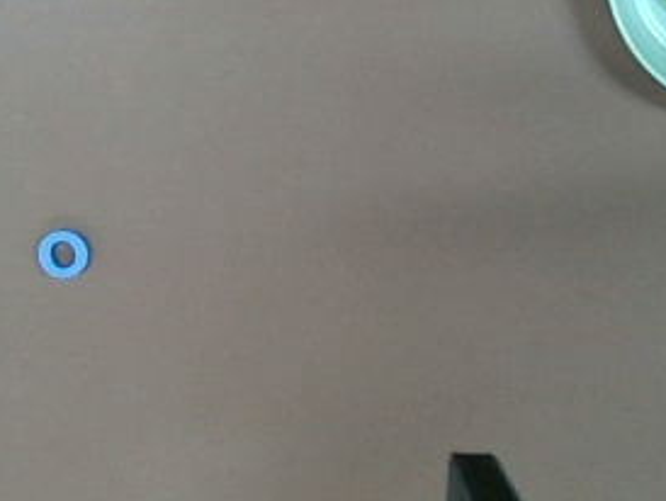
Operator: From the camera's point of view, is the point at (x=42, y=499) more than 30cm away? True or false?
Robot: true
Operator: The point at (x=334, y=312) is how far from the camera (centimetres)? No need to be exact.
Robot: approximately 64cm
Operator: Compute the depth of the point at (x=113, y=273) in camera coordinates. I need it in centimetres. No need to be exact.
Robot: approximately 62cm
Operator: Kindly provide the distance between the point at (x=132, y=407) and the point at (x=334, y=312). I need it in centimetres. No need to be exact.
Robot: approximately 15cm
